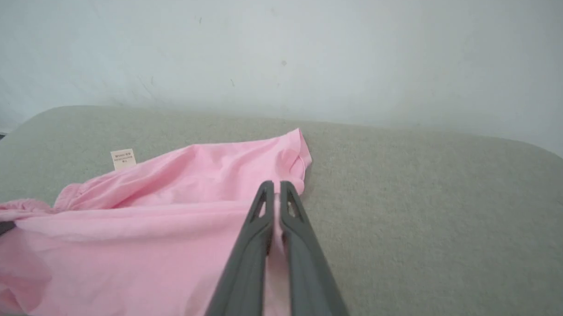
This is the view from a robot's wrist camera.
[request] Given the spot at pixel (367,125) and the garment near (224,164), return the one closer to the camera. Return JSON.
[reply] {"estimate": "garment near (224,164)"}
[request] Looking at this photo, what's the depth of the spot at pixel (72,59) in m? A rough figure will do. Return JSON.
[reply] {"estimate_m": 0.58}
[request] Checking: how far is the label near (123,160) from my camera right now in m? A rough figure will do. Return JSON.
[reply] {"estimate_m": 0.33}
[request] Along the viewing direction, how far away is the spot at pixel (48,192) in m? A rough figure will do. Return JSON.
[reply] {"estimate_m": 0.31}
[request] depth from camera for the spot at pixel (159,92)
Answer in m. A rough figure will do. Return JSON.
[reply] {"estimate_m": 0.59}
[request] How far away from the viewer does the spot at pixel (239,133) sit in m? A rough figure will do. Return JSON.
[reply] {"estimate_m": 0.37}
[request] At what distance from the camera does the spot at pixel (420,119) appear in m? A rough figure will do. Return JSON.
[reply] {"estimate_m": 0.45}
